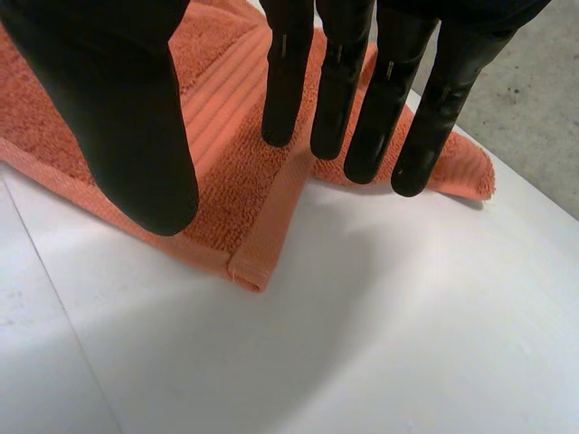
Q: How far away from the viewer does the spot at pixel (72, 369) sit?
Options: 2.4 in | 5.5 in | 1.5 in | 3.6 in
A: 3.6 in
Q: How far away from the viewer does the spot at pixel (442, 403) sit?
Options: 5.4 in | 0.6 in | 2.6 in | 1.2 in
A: 5.4 in
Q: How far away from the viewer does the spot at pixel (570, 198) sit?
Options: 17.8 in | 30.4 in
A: 17.8 in
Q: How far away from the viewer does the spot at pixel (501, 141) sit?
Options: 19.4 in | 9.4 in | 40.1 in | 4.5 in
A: 19.4 in
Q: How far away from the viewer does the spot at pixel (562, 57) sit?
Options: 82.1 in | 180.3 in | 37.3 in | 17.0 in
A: 17.0 in
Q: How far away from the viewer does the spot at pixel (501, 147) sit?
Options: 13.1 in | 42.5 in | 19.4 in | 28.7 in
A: 19.4 in
